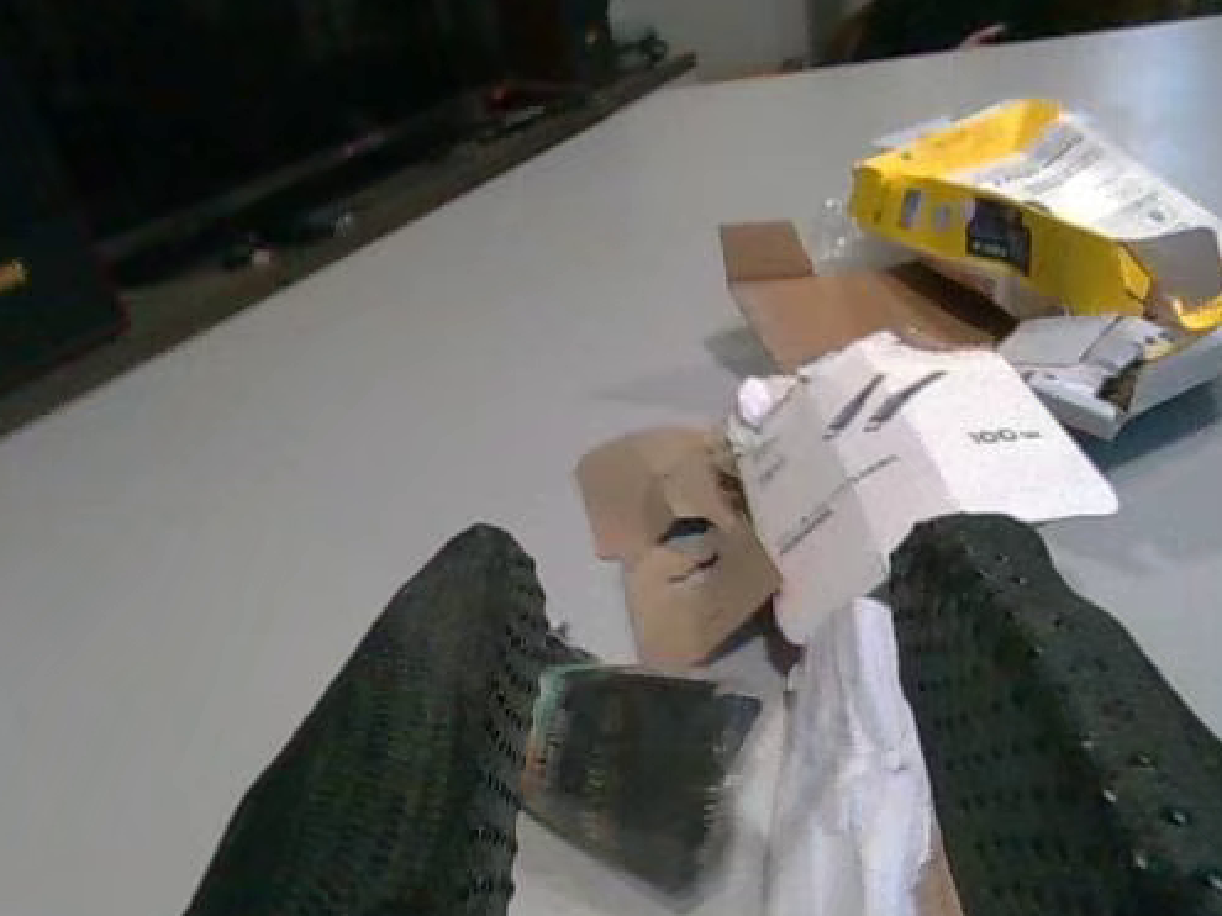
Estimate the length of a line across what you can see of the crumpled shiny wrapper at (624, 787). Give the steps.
Actual size ≈ 4.5 cm
Edge pixels: (604, 859), (656, 674)
Size in the image = √((656 - 604)² + (859 - 674)²) = 192 px
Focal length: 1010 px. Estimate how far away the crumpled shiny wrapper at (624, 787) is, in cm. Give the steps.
Depth = focal length · actual size / size in the image = 1010 · 4.5 / 192 = 23.7 cm
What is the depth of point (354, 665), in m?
0.07
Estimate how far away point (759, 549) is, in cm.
32.0
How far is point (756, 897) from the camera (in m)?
0.23
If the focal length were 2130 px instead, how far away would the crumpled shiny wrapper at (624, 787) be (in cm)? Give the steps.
Depth = focal length · actual size / size in the image = 2130 · 4.5 / 192 = 49.9 cm
